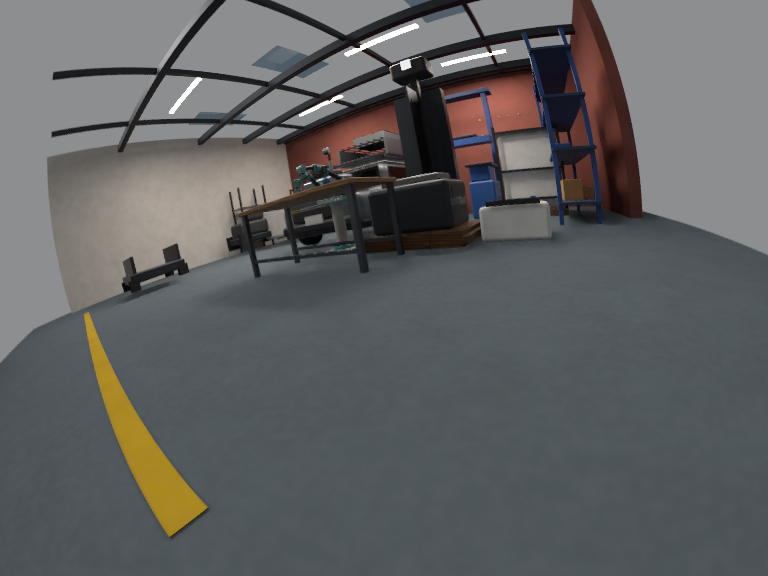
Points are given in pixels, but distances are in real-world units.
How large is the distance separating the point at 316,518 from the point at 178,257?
6.511m

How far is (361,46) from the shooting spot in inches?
196.49

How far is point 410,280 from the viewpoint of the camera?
6.992ft

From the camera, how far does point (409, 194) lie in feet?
11.127

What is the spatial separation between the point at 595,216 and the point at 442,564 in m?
5.831

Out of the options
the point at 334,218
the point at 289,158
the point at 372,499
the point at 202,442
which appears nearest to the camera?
the point at 372,499

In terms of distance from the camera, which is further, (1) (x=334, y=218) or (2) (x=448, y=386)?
(1) (x=334, y=218)

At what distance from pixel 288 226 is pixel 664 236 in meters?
4.766

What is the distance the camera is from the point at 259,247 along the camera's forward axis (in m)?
10.812

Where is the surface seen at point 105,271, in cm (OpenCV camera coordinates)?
(-791.6, -46.9, 581.2)

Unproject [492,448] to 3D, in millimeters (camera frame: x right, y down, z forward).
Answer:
(246, 364, 576)

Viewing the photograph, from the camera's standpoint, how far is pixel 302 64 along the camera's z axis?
5.249 meters

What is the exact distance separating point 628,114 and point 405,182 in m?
4.150

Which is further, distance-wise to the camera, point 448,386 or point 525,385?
point 448,386

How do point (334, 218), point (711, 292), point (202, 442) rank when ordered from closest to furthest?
point (202, 442)
point (711, 292)
point (334, 218)

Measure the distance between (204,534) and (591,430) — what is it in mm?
900

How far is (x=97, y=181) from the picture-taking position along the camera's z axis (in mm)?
5302

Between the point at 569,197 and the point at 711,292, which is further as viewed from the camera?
the point at 569,197

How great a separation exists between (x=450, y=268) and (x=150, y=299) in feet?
14.744

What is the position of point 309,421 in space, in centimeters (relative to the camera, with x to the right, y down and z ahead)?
(-21.6, 38.7, 78.4)

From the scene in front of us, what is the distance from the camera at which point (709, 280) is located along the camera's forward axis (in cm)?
100.0

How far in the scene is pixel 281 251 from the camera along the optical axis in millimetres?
6709

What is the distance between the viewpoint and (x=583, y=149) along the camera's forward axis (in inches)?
128.32
